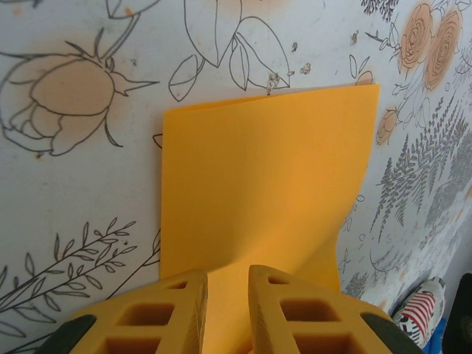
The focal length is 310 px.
> Camera-to-paper at column 262, row 173 range? Give it in millimeters. Return JSON.
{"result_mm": 92}
> Tell me whether the paper at column 262, row 173 is left or right of the end effector. Return JSON.
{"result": "right"}
> which way in the cam pic up or down so the jaws face the paper at column 262, row 173
Return JSON.
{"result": "up"}
